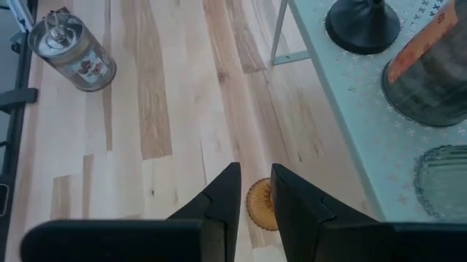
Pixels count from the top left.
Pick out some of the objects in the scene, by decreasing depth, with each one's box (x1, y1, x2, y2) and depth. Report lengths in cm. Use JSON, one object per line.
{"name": "metal tin can", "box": [28, 12, 116, 92], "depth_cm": 32.0}
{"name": "round brown cookie", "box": [247, 178, 278, 231], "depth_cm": 31.6}
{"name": "black candle holder", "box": [325, 0, 401, 55], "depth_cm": 21.3}
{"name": "light blue metal shelf", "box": [271, 0, 467, 221], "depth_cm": 18.9}
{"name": "dark metal canister", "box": [382, 0, 467, 127], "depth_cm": 16.8}

